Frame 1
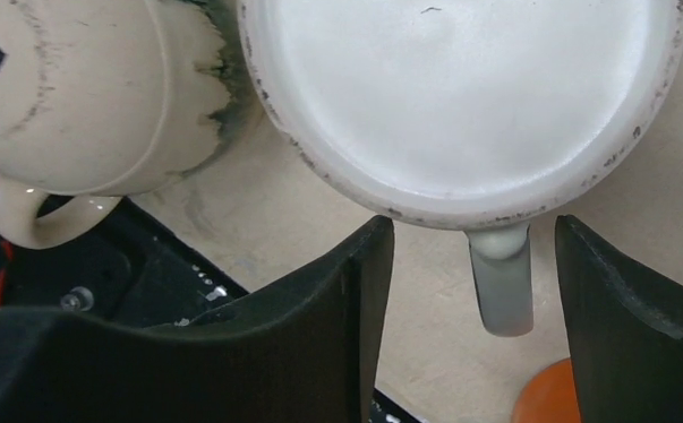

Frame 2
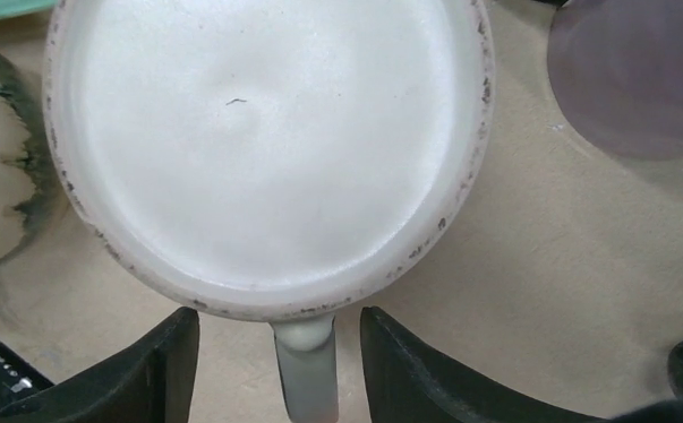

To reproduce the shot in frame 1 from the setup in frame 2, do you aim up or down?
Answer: down
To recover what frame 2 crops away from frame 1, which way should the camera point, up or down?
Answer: down
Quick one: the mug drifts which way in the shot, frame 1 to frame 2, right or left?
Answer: left
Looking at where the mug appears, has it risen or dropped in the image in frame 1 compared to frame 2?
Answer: risen
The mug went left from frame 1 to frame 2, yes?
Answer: yes
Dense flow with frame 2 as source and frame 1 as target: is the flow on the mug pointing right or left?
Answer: right
